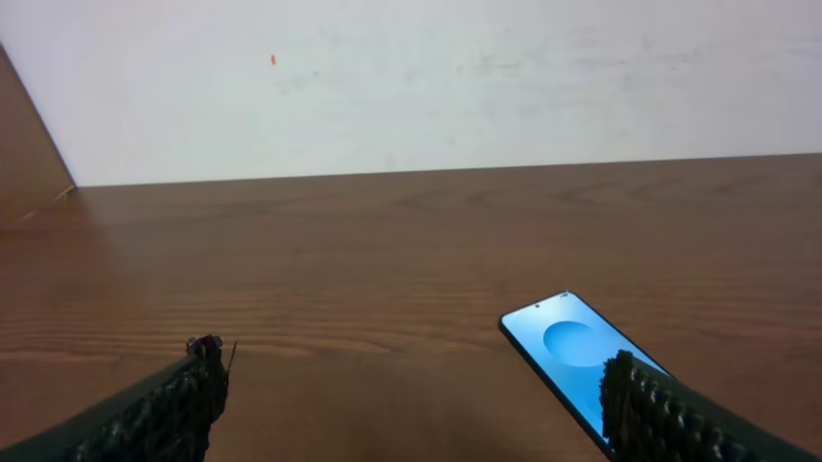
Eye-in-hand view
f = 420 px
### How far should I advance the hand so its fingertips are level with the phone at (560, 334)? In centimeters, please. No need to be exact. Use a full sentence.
The approach-axis offset between the TCP and the phone at (560, 334) is 18 centimeters.

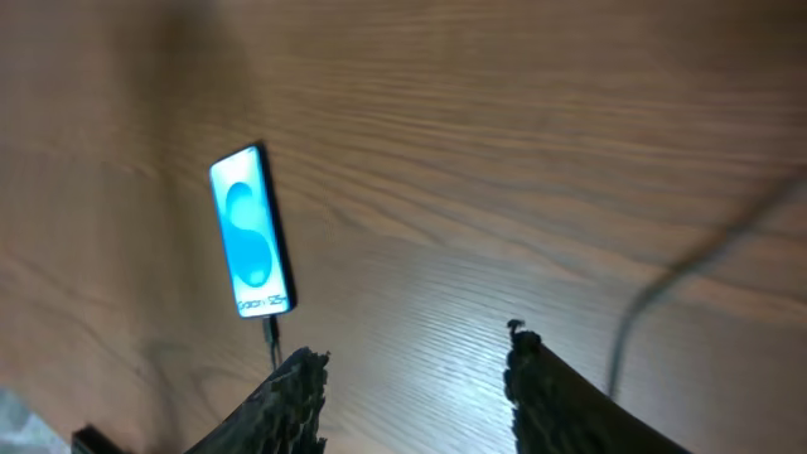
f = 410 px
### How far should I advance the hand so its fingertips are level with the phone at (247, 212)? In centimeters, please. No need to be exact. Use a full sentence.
The approach-axis offset between the TCP and the phone at (247, 212) is 28 centimeters.

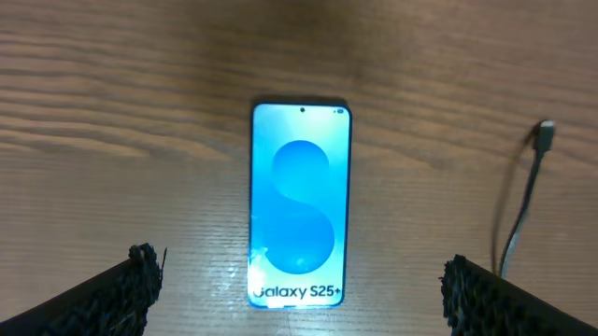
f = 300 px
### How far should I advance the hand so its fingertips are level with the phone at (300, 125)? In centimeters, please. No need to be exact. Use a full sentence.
The approach-axis offset between the TCP and the phone at (300, 125) is 14 centimeters.

